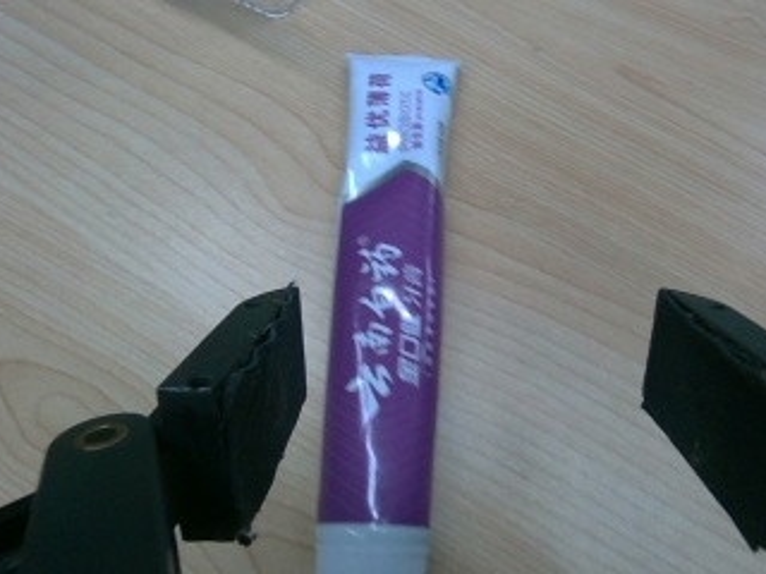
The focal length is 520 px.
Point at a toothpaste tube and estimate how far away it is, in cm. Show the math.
Pixel: (386, 304)
Edge pixels: (333, 313), (438, 319)
Apparent size = sqrt((438 - 333)^2 + (319 - 313)^2) = 105 px
True size ≈ 3.1 cm
Distance = focal length * true size / apparent size = 520 * 3.1 / 105 = 15.4 cm
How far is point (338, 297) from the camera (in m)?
0.15
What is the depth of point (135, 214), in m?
0.18
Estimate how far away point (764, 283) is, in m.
0.18
